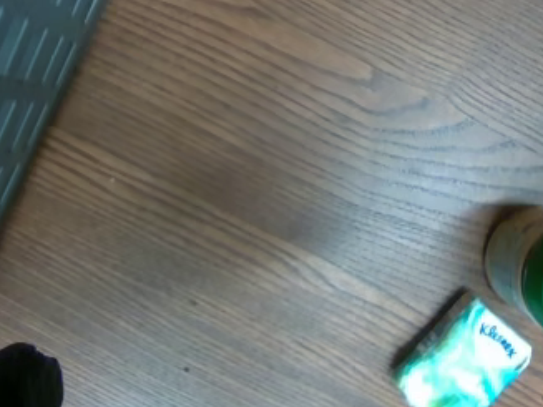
Input: Checking: how far is point <522, 341> from my camera right now, in metres? Roughly is fine. Tell me briefly.
Output: Somewhere near 0.32 meters.
Input: Checking: how far is point <500, 173> from my camera right now, in metres? Roughly is fine. Tell me briefly.
Output: Somewhere near 0.34 meters.
Input: Checking: how far is point <512, 102> from my camera right now, in metres? Roughly is fine. Tell me briefly.
Output: Somewhere near 0.33 meters.
Input: Checking: how far is point <455, 283> from my camera right now, in metres? Roughly is fine. Tell me briefly.
Output: Somewhere near 0.34 meters.
Input: Checking: how far is point <12, 336> from my camera right now, in metres? Roughly is fine. Tell me briefly.
Output: Somewhere near 0.36 meters.
